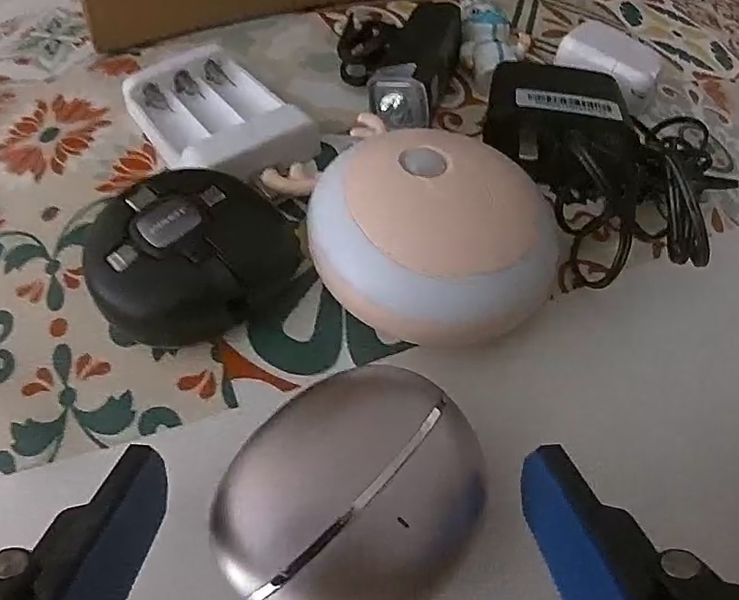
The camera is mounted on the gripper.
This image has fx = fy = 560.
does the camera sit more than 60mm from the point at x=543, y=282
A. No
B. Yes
B
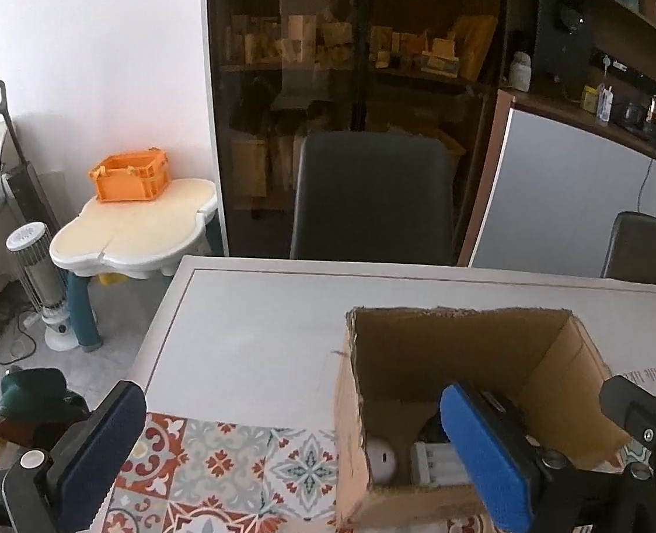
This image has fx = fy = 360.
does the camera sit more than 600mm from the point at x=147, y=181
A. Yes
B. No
A
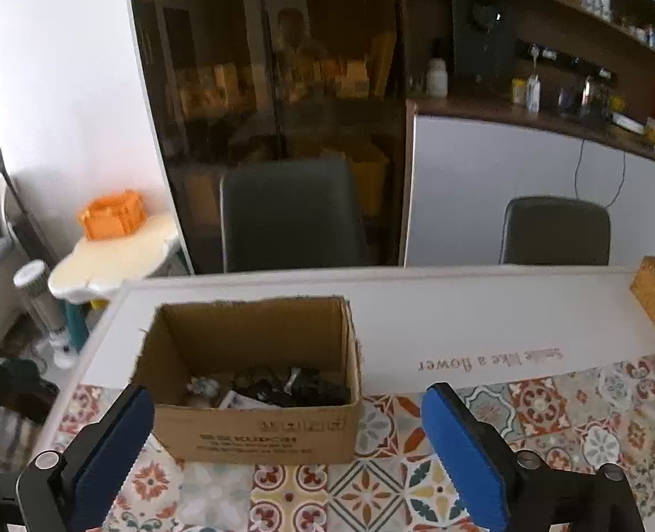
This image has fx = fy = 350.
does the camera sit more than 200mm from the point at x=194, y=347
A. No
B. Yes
B
